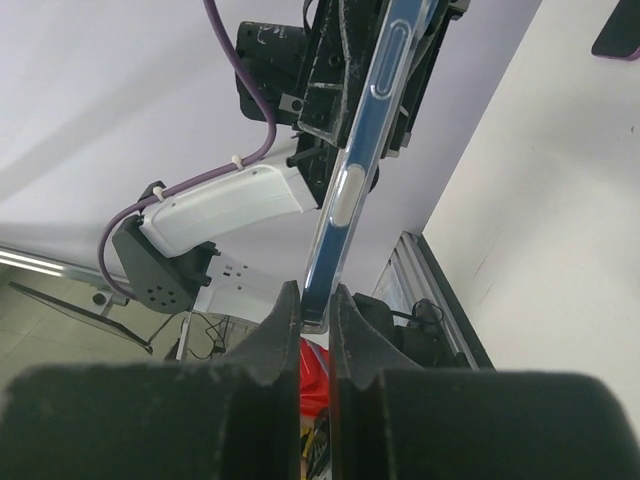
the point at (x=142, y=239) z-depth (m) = 0.38
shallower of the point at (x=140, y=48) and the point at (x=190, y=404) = point at (x=190, y=404)
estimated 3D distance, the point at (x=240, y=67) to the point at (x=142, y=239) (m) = 0.20
